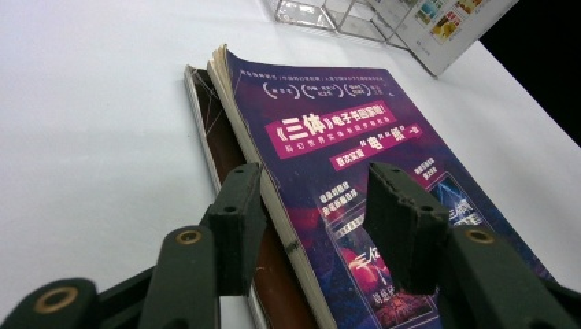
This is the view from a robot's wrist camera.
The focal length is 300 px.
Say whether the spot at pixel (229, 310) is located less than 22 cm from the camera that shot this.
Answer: yes
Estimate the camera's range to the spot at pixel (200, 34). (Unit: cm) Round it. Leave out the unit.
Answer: 24
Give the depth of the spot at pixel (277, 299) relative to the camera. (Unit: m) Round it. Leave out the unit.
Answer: 0.14
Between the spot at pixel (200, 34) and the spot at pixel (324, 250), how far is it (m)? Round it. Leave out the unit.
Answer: 0.20
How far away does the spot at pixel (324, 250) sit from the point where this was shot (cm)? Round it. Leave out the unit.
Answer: 15
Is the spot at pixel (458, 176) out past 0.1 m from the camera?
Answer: yes
